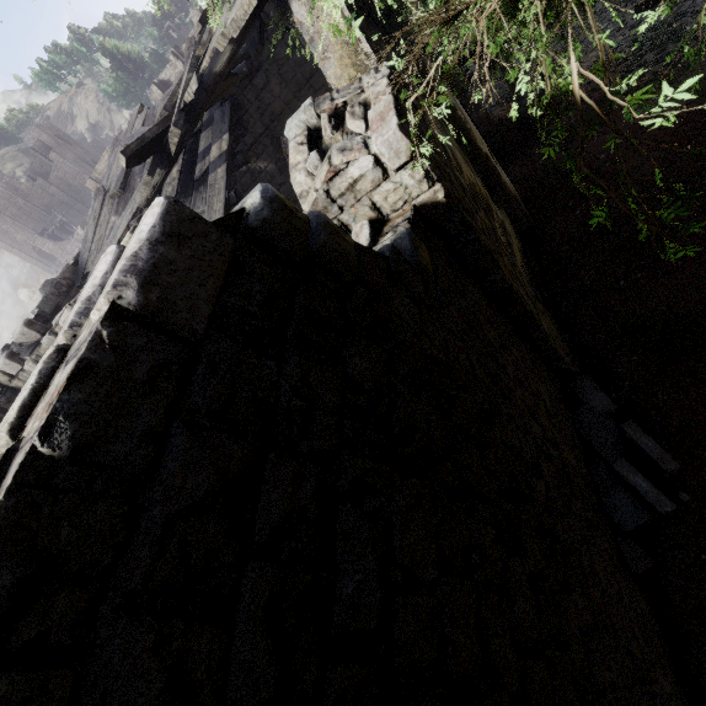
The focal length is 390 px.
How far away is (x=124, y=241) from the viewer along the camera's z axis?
18.8 feet

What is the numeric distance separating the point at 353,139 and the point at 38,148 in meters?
90.6

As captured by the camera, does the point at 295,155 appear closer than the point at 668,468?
Yes

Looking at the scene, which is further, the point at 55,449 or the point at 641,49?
the point at 641,49

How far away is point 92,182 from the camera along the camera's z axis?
45.3 meters

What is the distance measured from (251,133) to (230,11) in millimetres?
8095

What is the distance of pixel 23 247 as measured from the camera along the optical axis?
223ft

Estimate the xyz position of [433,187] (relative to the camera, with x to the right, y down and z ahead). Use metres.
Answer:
(0.81, -1.67, 4.03)

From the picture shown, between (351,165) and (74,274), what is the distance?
10.5 m

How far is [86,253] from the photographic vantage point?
11022 millimetres

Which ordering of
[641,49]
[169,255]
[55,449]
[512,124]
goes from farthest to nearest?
[512,124] → [641,49] → [169,255] → [55,449]

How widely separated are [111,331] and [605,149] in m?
12.9

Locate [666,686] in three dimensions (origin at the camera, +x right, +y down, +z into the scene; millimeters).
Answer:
(3413, 3658, 4394)

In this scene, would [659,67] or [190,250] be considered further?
[659,67]

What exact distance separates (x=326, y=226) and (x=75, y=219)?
76.6 m

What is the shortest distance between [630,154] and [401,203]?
9.08 meters

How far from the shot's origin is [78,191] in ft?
213

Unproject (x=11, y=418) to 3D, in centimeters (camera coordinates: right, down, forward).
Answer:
(-128, 25, 143)

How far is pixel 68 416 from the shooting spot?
3.68 ft

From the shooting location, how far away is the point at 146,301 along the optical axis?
1403 millimetres

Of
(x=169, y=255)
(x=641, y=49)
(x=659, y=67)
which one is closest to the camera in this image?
(x=169, y=255)

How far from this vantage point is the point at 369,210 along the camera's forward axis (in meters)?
4.26

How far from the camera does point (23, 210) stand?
6459 cm
